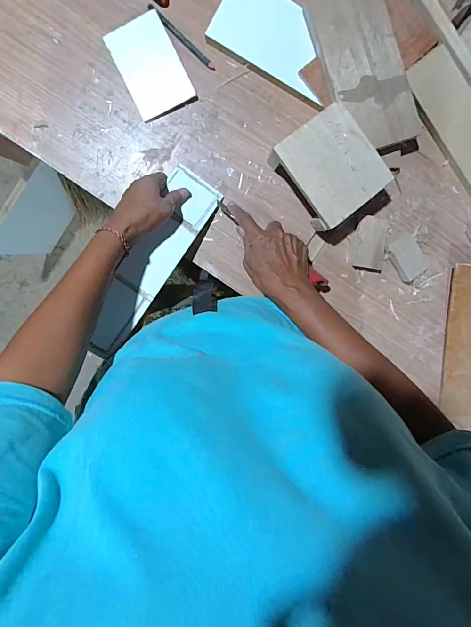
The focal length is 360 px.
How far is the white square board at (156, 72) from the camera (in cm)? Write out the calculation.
Edge pixels: (128, 22), (172, 111)
Physical size across the line of sight ≈ 13.3 cm
Apparent size = sqrt((172 - 128)^2 + (111 - 22)^2) = 99 px
Distance = focal length * physical size / apparent size = 360 * 13.3 / 99 = 48.4 cm
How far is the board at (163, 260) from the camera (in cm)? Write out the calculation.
Edge pixels: (206, 182), (90, 349)
Physical size across the line of sight ≈ 25.7 cm
Apparent size = sqrt((206 - 90)^2 + (349 - 182)^2) = 203 px
Distance = focal length * physical size / apparent size = 360 * 25.7 / 203 = 45.6 cm
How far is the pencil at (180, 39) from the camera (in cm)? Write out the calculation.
Edge pixels: (148, 6), (214, 71)
Physical size across the line of sight ≈ 12.3 cm
Apparent size = sqrt((214 - 148)^2 + (71 - 6)^2) = 93 px
Distance = focal length * physical size / apparent size = 360 * 12.3 / 93 = 47.6 cm
